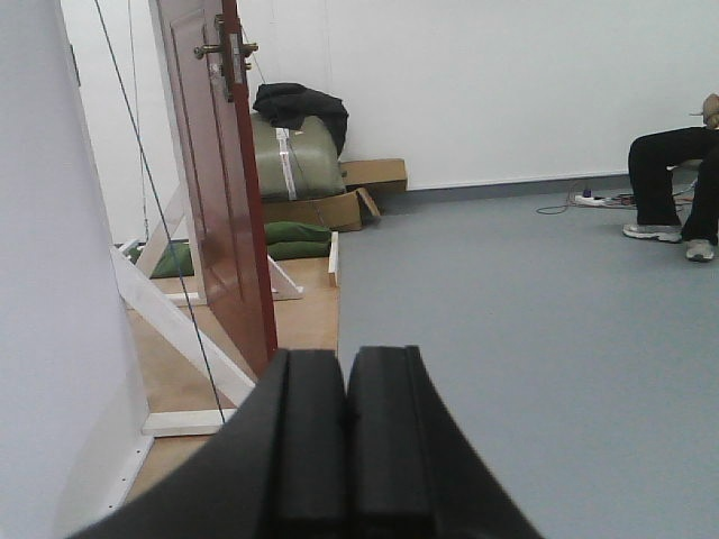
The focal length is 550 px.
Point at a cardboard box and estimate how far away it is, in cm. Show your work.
Position in the image: (375, 174)
Opposite edges: (372, 159), (374, 193)
Size in the image = √((374 − 372)² + (193 − 159)²) = 34 px
True size ≈ 22.8 cm
Distance = focal length × true size / size in the image = 550 × 22.8 / 34 = 368.8 cm
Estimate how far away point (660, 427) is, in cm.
152.6
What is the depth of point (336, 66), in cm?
374.0
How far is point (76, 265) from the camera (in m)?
1.290
